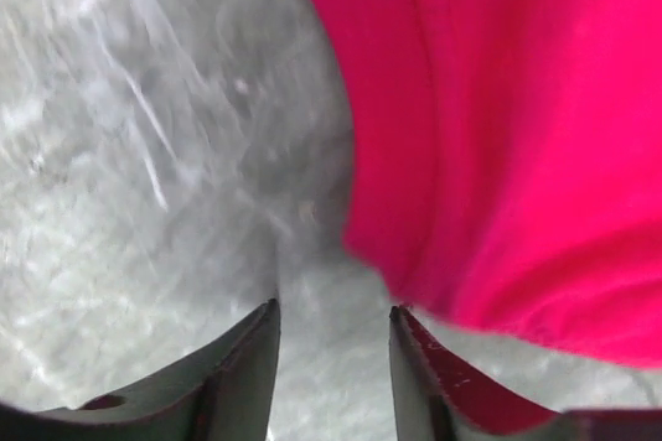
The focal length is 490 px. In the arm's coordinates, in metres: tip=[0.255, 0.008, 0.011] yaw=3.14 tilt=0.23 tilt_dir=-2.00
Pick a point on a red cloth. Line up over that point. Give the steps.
Red cloth: pixel (551, 108)
Going straight down, the gripper lands at: (332, 299)
Offset right in the image ≈ 0.049 m
Offset up in the image ≈ 0.068 m
Image right, in the arm's axes = (cos(yaw), sin(yaw)) = (cos(3.14), sin(3.14)) = (-1.000, 0.002)
Image up, in the arm's axes = (-sin(yaw), cos(yaw)) = (-0.002, -1.000)
Move = offset right × image right + offset up × image up = 0.049 × (-1.000, 0.002) + 0.068 × (-0.002, -1.000) = (-0.049, -0.068) m
New position = tip + move = (0.255, 0.008) + (-0.049, -0.068) = (0.206, -0.060) m
Distance to move = √((-0.049)² + (-0.068)²) = 0.084 m
Lined up before moving (within 0.02 m)? 0.084 ≥ 0.02, so no
